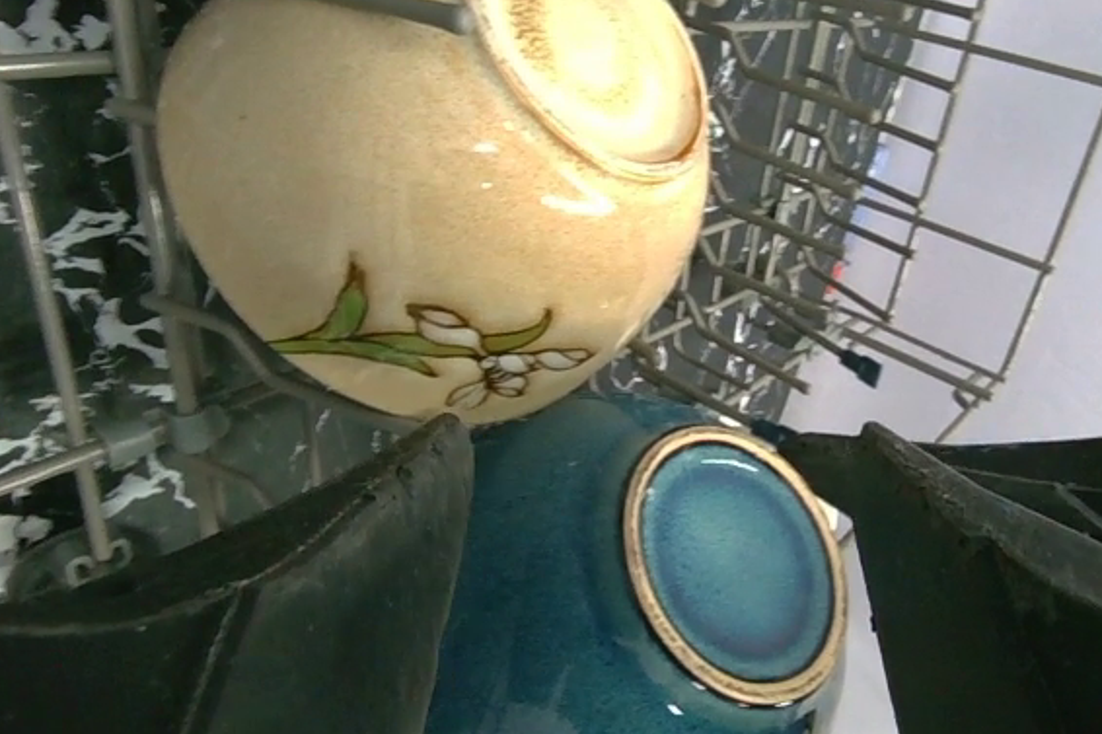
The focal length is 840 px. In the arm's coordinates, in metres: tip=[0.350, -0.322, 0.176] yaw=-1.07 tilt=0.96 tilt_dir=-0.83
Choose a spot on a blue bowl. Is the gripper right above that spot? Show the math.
Blue bowl: at (641, 651)
Spot straight below the gripper: (524, 367)
Error right in the picture ≈ -0.018 m (measured parallel to the ground, though from here the point appears right of the landing spot)
Error up in the picture ≈ -0.036 m
Picture right, in the arm's axes = (cos(yaw), sin(yaw)) = (cos(-1.07), sin(-1.07)) = (0.480, -0.877)
Picture up, in the arm's axes = (-sin(yaw), cos(yaw)) = (0.877, 0.480)
Move = error right × picture right + error up × picture up = -0.018 × (0.480, -0.877) + (-0.036) × (0.877, 0.480) = (-0.040, -0.001) m
Goal = tip + move = (0.350, -0.322) + (-0.040, -0.001) = (0.310, -0.323) m
Distance to move = √((-0.040)² + (-0.001)²) = 0.040 m
Lined up (within 0.02 m)? 0.040 ≥ 0.02, so no
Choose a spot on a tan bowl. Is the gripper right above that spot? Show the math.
Tan bowl: at (440, 183)
Spot straight below the gripper: (524, 367)
Error right in the picture ≈ -0.005 m
Error up in the picture ≈ 0.039 m
Picture right, in the arm's axes = (cos(yaw), sin(yaw)) = (cos(-1.07), sin(-1.07)) = (0.480, -0.877)
Picture up, in the arm's axes = (-sin(yaw), cos(yaw)) = (0.877, 0.480)
Move = error right × picture right + error up × picture up = -0.005 × (0.480, -0.877) + 0.039 × (0.877, 0.480) = (0.032, 0.023) m
Goal = tip + move = (0.350, -0.322) + (0.032, 0.023) = (0.382, -0.299) m
Distance to move = √(0.032² + 0.023²) = 0.039 m
Lined up (within 0.02 m)? 0.039 ≥ 0.02, so no
